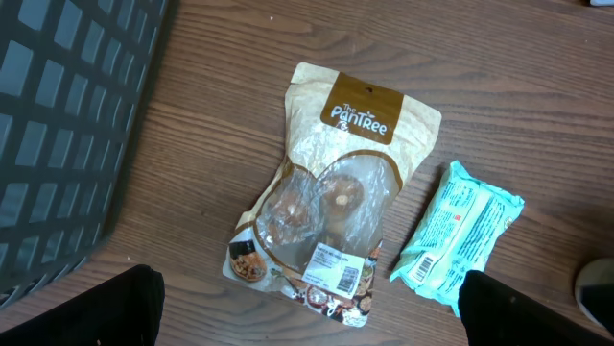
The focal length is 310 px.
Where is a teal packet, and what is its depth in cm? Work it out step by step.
Location: (474, 210)
Edges: (423, 295), (487, 184)
Apparent span = √((487 − 423)² + (295 − 184)²) = 128 px
True span ≈ 12.0 cm
Distance = focal length × true span / apparent span = 310 × 12.0 / 128 = 29.1 cm
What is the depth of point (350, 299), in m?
0.28
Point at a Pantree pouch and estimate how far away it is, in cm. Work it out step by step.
Location: (361, 130)
Edges: (291, 298), (373, 85)
Apparent span = √((373 − 291)² + (298 − 85)²) = 228 px
True span ≈ 21.7 cm
Distance = focal length × true span / apparent span = 310 × 21.7 / 228 = 29.5 cm
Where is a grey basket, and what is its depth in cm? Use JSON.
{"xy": [82, 52], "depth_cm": 19.4}
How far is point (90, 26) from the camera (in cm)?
19.4
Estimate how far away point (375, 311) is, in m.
0.31
